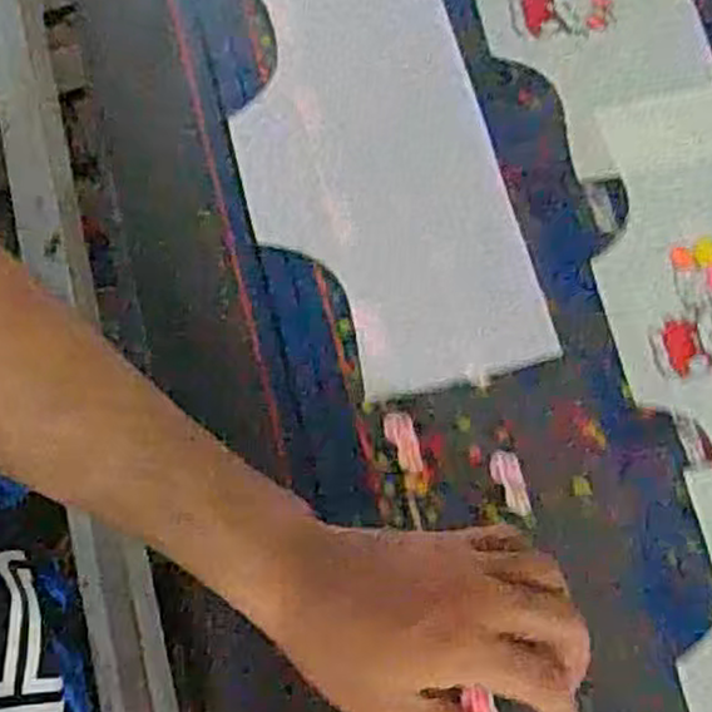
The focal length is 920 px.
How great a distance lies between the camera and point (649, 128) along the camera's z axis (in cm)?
57.7

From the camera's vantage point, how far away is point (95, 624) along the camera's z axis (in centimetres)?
44.9

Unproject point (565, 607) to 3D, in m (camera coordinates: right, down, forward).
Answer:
(0.099, 0.118, 0.419)

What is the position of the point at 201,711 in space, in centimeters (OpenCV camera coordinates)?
(-7.9, 18.0, 45.2)

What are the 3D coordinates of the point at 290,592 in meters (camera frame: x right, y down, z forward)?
(-0.029, 0.105, 0.398)

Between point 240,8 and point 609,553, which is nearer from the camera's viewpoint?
point 609,553

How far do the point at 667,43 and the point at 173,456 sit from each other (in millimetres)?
426

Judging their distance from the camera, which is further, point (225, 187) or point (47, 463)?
point (225, 187)

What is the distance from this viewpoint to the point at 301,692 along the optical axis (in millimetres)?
451

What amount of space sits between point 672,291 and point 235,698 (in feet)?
1.10

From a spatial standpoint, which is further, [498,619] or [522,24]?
[522,24]

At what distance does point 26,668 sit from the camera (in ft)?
1.14

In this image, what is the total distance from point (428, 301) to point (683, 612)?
22.5cm

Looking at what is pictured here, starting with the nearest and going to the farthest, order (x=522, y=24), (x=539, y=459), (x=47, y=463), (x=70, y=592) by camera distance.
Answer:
(x=47, y=463)
(x=70, y=592)
(x=539, y=459)
(x=522, y=24)

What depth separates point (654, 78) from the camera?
1.942 feet

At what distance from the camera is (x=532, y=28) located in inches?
24.04

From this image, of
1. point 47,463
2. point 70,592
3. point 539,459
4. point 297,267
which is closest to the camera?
point 47,463

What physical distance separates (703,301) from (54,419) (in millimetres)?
367

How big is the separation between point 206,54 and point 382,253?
0.19 meters

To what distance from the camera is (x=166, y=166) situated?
0.60 meters

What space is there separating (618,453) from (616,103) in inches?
8.94

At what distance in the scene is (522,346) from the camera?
53.1cm

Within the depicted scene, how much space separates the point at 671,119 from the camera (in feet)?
1.90
